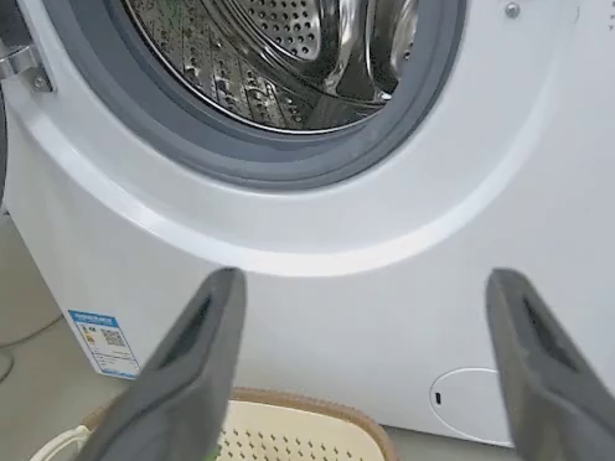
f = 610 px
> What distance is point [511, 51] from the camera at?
0.39 m
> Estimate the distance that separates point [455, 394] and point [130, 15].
0.47 m
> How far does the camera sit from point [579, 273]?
0.45 m
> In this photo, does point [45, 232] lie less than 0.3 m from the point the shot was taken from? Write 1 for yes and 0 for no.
0
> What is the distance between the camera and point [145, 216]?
0.60 m
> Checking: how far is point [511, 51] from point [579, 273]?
0.18 m
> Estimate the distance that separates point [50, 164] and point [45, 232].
0.10 m
